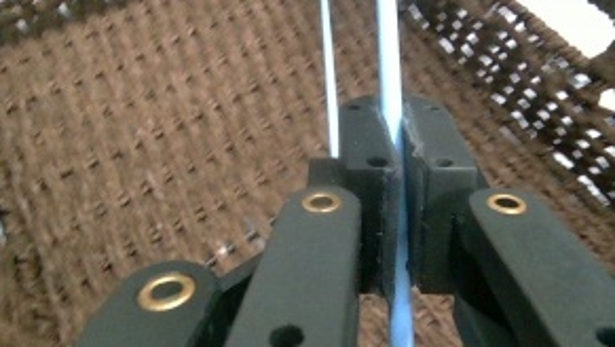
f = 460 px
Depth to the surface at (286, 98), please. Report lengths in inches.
Approx. 10.1 inches.
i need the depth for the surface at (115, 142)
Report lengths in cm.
Approx. 23.7 centimeters.
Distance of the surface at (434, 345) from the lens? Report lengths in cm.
Approx. 19.5 centimeters.
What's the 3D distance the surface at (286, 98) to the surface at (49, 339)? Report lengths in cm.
Approx. 15.5 centimeters.
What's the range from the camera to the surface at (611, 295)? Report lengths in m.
Approx. 0.055 meters.
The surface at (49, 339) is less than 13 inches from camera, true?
Yes.
